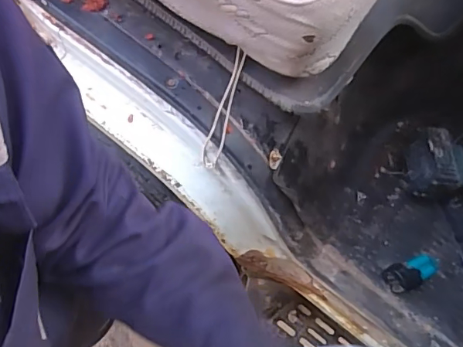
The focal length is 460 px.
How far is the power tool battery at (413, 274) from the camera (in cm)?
80.7
